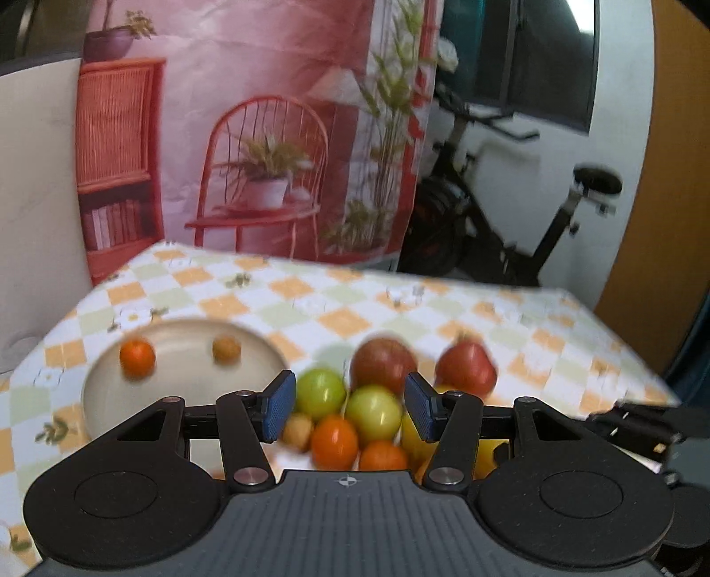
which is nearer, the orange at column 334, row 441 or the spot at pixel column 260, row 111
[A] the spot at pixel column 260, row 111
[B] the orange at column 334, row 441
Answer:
[B]
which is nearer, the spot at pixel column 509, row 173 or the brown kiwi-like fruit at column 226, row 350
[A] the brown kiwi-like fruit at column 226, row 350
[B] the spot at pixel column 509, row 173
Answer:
[A]
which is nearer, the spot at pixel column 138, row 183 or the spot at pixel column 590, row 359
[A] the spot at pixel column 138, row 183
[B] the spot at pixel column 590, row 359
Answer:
[B]
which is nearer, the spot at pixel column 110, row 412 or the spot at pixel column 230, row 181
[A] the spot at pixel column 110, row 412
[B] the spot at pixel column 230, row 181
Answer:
[A]
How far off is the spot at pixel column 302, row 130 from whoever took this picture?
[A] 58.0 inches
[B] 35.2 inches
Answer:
[B]
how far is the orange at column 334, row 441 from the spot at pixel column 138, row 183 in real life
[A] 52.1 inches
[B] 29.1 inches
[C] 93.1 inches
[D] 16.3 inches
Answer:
[B]
